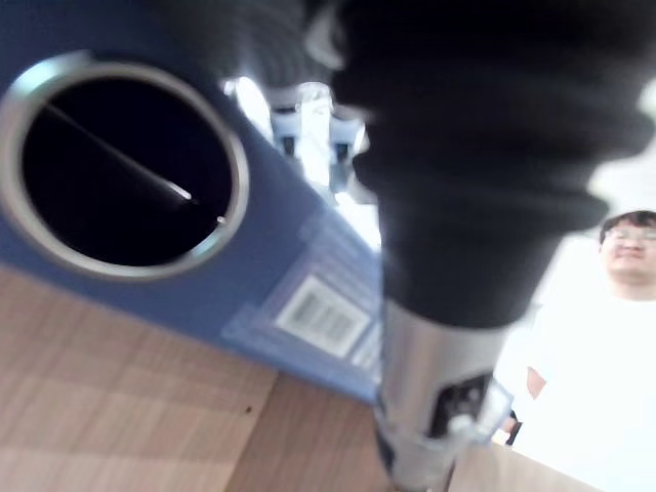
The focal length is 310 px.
As for the surface at x=310, y=255 and the surface at x=396, y=412, the farther away is the surface at x=310, y=255.
Judging by eye, the surface at x=247, y=120 is 9.1 centimeters from the camera.
The direct distance between the surface at x=247, y=120 and the surface at x=171, y=65 works out to 2.3 centimeters.
The range from the camera to the surface at x=320, y=154 is 15.2 centimeters.
Measured from the camera, the farther of the surface at x=359, y=209 and the surface at x=171, y=65 is the surface at x=359, y=209.
